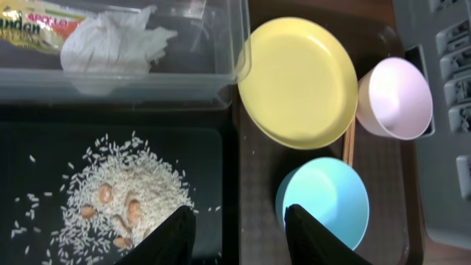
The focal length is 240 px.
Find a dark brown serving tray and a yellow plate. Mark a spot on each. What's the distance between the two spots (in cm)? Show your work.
Dark brown serving tray: pixel (390, 246), depth ~ 35.5 cm
Yellow plate: pixel (298, 87), depth ~ 34.2 cm
Gap across the image ~ 27.5 cm
Depth gap = 35.5 - 34.2 = 1.3 cm
Distance = sqrt(gap across the image**2 + depth gap**2) = sqrt(27.5**2 + 1.3**2) = 27.5 cm
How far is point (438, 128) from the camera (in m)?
0.360
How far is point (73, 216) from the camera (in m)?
0.246
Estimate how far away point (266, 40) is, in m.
0.327
